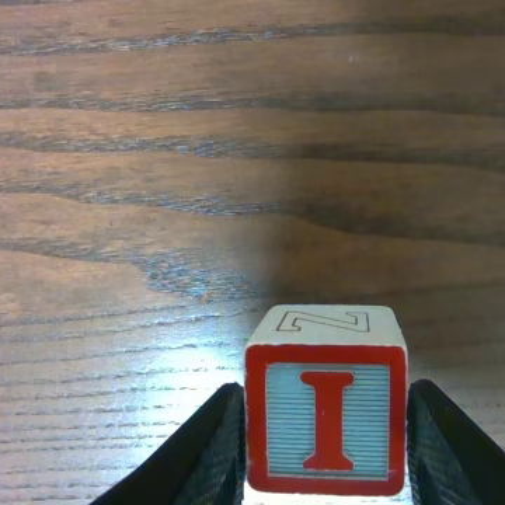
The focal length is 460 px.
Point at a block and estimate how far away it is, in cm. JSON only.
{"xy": [327, 349], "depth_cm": 8.1}
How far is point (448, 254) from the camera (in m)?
0.11
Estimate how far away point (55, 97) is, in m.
0.11
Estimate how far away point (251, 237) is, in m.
0.11
